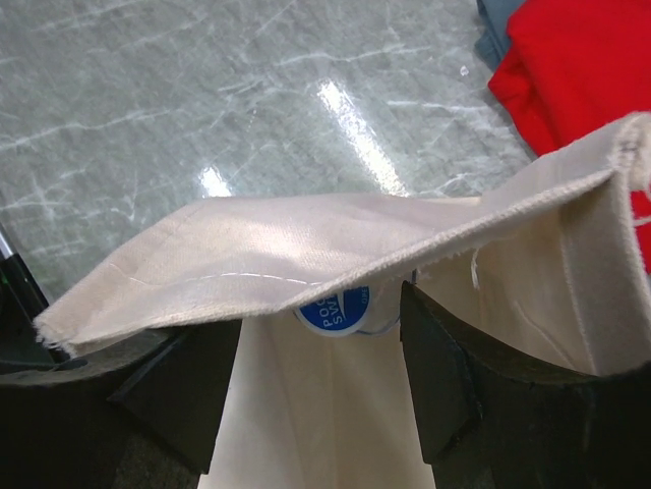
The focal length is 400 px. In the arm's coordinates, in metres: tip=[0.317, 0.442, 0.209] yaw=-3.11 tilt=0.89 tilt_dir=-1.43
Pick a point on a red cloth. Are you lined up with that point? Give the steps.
Red cloth: at (573, 73)
Spot straight below the gripper: (319, 291)
Offset right in the picture: about 0.150 m
Offset up in the picture: about 0.135 m
Picture right, in the arm's axes = (cos(yaw), sin(yaw)) = (cos(-3.11), sin(-3.11)) = (-1.000, -0.032)
Picture up, in the arm's axes = (-sin(yaw), cos(yaw)) = (0.032, -1.000)
Move = offset right * picture right + offset up * picture up = 0.150 * (-1.000, -0.032) + 0.135 * (0.032, -1.000) = (-0.146, -0.140) m
Goal = tip + move = (0.317, 0.442) + (-0.146, -0.140) = (0.171, 0.302) m
Length of the move = sqrt((-0.146)^2 + (-0.140)^2) = 0.202 m
Lined up (within 0.02 m)? 0.202 >= 0.02, so no
